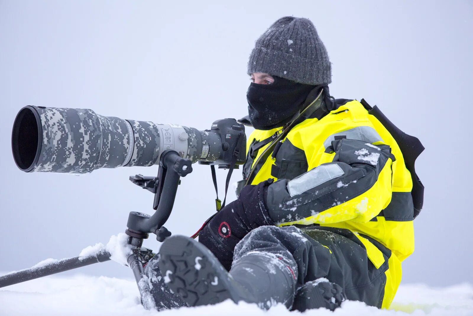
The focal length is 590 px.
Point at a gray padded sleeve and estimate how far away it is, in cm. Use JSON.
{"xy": [328, 181], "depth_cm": 151.9}
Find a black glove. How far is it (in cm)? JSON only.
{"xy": [236, 222], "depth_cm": 156.6}
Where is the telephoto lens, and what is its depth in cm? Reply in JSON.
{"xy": [111, 142], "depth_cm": 166.8}
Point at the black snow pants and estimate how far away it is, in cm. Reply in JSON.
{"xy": [306, 258], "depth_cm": 140.4}
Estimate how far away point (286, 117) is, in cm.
187.2
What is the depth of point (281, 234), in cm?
143.1
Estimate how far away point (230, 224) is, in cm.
157.5
